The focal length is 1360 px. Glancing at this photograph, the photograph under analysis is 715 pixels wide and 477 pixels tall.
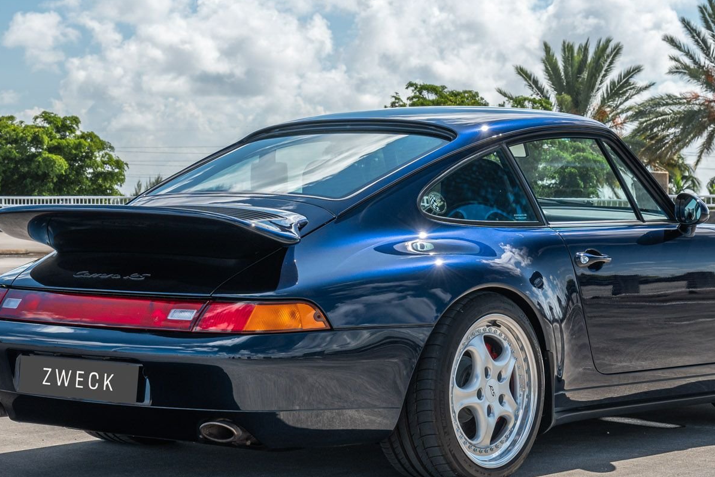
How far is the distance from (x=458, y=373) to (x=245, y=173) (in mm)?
1231

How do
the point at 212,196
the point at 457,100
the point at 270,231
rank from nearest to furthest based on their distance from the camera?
1. the point at 270,231
2. the point at 212,196
3. the point at 457,100

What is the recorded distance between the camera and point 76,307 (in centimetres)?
458

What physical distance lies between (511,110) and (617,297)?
3.04ft

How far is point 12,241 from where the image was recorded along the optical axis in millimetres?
34735

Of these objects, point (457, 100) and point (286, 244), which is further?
point (457, 100)

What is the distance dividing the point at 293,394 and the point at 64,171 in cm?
6090

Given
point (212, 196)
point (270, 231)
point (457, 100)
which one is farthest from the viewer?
point (457, 100)

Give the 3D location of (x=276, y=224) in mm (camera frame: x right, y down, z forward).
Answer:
(-259, -45, 4413)

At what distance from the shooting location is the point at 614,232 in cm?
538

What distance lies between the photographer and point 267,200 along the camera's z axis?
4840 mm

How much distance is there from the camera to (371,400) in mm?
4440

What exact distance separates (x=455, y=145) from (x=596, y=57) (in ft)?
145

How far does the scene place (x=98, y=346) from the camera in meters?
4.44

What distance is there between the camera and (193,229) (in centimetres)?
439

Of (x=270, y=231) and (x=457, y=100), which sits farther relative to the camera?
(x=457, y=100)

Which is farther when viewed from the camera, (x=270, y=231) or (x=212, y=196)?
(x=212, y=196)

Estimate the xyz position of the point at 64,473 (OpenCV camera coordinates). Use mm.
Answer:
(-1093, 875, 5104)

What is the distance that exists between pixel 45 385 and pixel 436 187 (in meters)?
1.53

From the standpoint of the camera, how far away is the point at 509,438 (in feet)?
16.1

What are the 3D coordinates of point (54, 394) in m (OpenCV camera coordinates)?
(-1.01, 0.52, 4.57)

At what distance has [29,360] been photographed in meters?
4.65

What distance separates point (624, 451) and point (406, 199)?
1542mm
